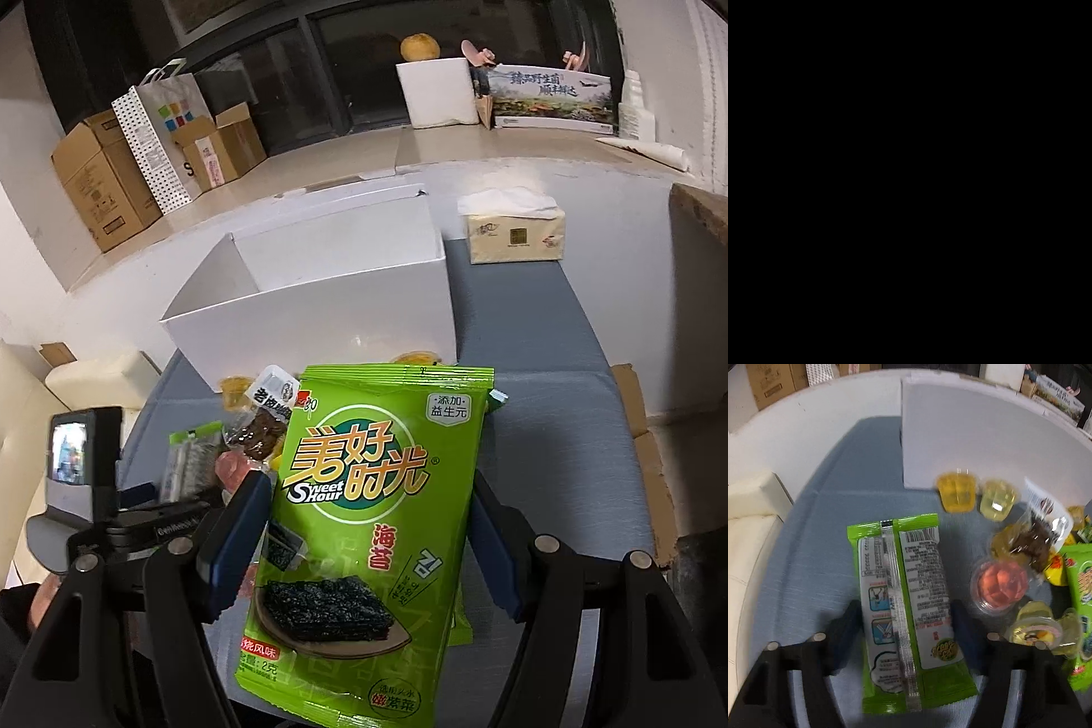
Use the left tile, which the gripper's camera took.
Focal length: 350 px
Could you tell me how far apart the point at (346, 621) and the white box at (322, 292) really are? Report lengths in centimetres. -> 23.4cm
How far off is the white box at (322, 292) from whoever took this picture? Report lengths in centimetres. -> 27.2cm
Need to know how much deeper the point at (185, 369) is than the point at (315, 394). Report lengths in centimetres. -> 31.0cm
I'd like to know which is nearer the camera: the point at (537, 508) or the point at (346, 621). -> the point at (346, 621)
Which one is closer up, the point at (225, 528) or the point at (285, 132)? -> the point at (225, 528)
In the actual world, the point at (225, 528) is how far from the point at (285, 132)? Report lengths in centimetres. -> 110.7cm
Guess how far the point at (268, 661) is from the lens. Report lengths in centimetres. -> 8.1cm
